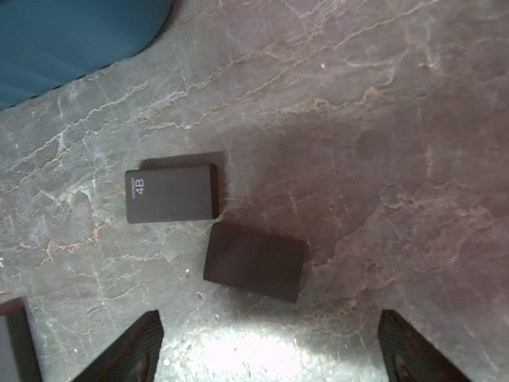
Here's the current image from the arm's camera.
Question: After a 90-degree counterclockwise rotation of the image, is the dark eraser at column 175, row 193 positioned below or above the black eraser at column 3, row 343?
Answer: above

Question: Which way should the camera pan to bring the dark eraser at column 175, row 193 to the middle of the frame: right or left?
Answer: left

